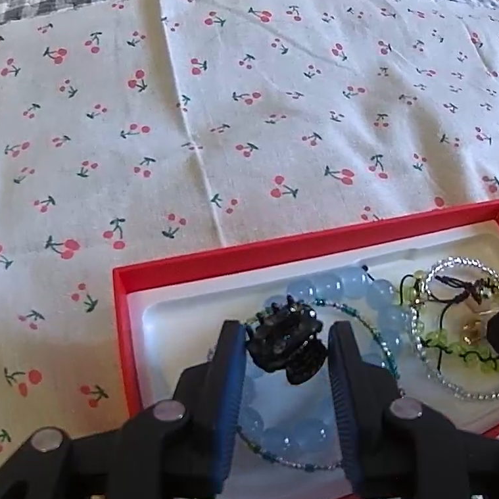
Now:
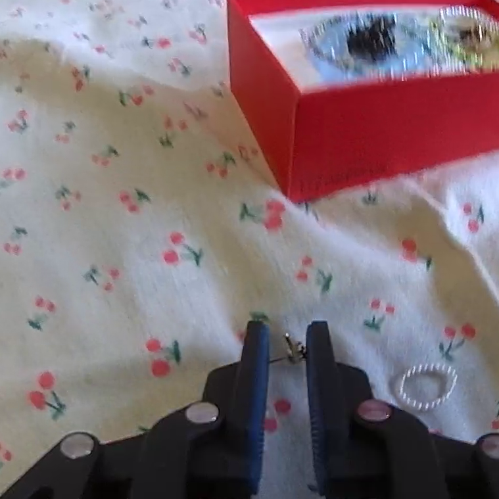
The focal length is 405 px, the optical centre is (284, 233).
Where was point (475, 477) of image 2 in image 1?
on the gripper
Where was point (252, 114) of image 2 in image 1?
hidden
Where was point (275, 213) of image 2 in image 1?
out of view
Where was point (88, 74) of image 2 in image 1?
out of view
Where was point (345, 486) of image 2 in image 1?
on the gripper
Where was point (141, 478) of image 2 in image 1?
on the gripper
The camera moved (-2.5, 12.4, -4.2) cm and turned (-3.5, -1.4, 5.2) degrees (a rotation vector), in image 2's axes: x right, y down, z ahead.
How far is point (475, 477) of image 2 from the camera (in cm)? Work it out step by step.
In image 1: it moves with the camera, so can't triangulate
Estimated depth ~ 6.2 cm
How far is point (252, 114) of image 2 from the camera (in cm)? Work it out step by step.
In image 1: hidden, so can't triangulate
Estimated depth ~ 18.6 cm
